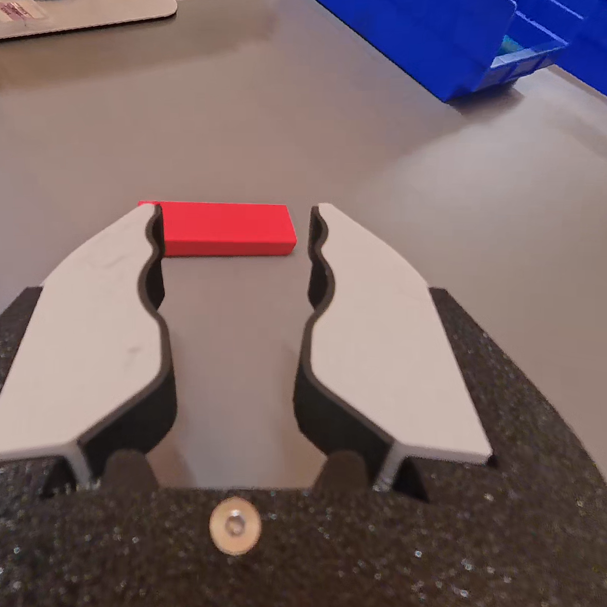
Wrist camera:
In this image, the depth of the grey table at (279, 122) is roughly 12.5 inches.
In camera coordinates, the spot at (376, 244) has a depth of 4.2 inches.
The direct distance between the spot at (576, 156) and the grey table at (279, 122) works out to 13.2 inches.
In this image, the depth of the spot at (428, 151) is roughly 14.7 inches.
